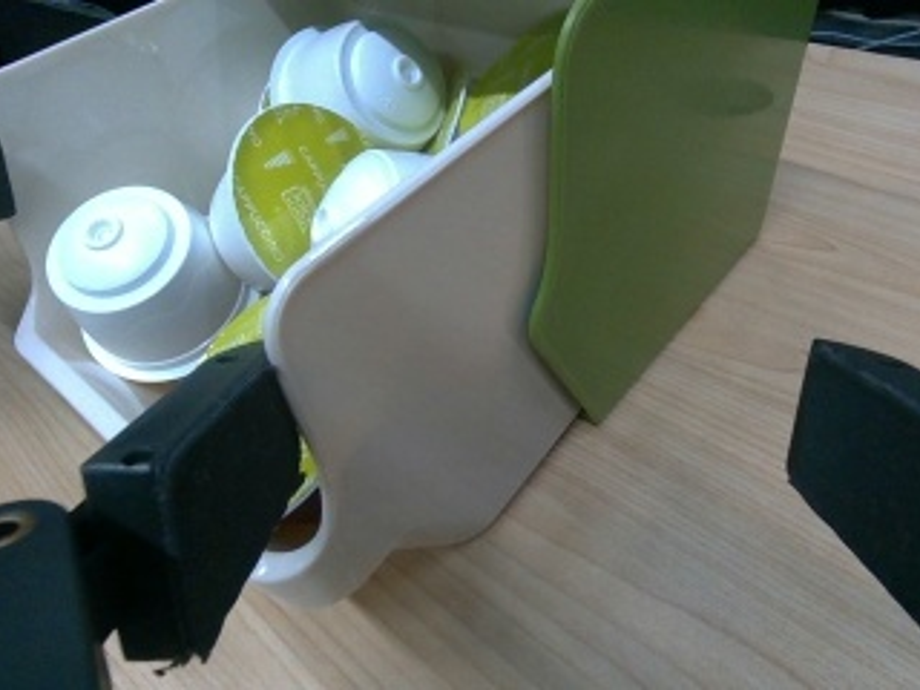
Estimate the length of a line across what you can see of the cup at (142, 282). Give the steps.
Real size ≈ 3.9 cm
Opposite edges: (79, 324), (210, 240)
Apparent size = √((210 − 79)² + (324 − 240)²) = 156 px
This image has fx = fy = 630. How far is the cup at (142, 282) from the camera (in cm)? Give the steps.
Depth = focal length × real size / apparent size = 630 × 3.9 / 156 = 15.8 cm
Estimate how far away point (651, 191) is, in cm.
15.3
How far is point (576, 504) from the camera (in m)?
0.180
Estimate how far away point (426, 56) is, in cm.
18.3
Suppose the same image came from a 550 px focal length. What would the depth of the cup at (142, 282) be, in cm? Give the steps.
Depth = focal length × real size / apparent size = 550 × 3.9 / 156 = 13.8 cm
